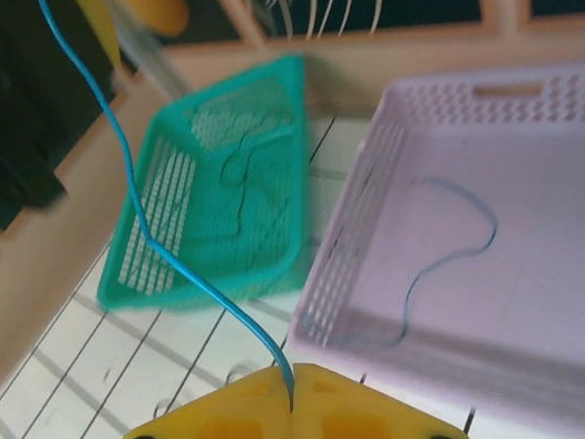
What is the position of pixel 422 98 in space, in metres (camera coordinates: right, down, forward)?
(0.153, -0.142, 0.521)

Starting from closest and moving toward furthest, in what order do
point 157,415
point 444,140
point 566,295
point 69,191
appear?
point 566,295
point 157,415
point 444,140
point 69,191

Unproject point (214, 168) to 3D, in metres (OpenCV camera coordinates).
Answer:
(-0.126, -0.082, 0.710)

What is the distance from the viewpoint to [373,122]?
498mm

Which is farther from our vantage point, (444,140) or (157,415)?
(444,140)

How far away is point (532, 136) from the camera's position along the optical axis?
0.490 metres

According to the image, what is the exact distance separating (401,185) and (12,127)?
455mm

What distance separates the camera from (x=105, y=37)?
178mm

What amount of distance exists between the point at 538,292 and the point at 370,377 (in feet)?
0.565

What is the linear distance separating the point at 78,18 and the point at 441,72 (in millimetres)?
423

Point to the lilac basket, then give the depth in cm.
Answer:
(505,89), 47.3 cm

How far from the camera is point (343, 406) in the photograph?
71 mm

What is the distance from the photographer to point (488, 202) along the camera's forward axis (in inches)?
18.51

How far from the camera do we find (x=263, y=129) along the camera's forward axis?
0.690 meters

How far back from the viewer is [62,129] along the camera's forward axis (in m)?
0.163

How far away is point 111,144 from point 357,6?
0.500 meters

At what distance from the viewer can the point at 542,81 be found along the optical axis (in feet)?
1.459

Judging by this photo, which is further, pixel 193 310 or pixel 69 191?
pixel 69 191
